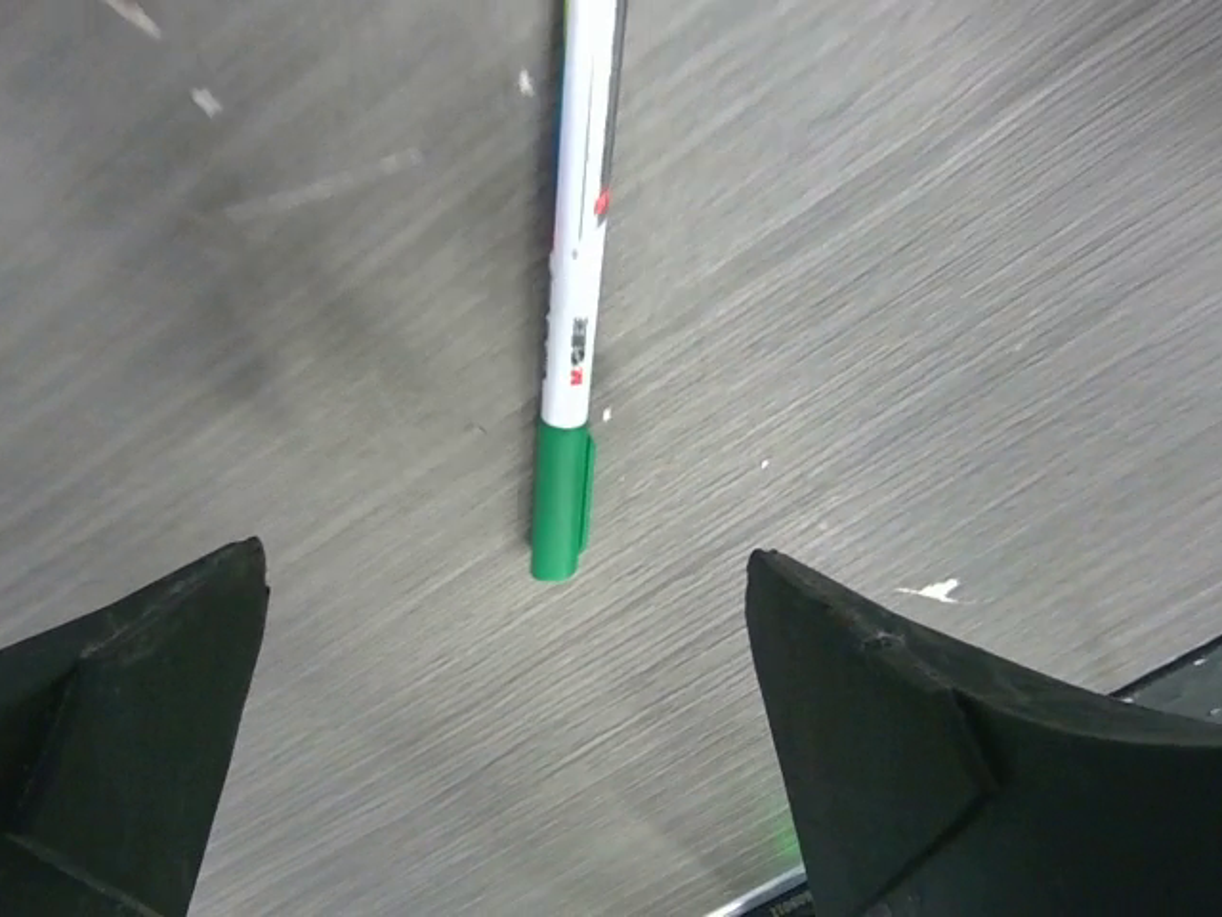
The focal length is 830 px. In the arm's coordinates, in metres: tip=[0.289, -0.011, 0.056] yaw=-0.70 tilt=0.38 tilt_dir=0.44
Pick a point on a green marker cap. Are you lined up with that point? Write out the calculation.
Green marker cap: pixel (566, 453)
Going straight down, the gripper lands at: (473, 445)
Gap right in the picture ≈ 0.019 m
Gap up in the picture ≈ 0.000 m
Picture right, in the arm's axes = (cos(yaw), sin(yaw)) = (cos(-0.70), sin(-0.70)) = (0.765, -0.644)
Picture up, in the arm's axes = (-sin(yaw), cos(yaw)) = (0.644, 0.765)
Move = gap right · picture right + gap up · picture up = 0.019 · (0.765, -0.644) + 0.000 · (0.644, 0.765) = (0.015, -0.012) m
New position = tip + move = (0.289, -0.011) + (0.015, -0.012) = (0.304, -0.023) m
Distance to move = √(0.015² + (-0.012)²) = 0.019 m
Lined up (within 0.02 m)? 0.019 < 0.02, so yes
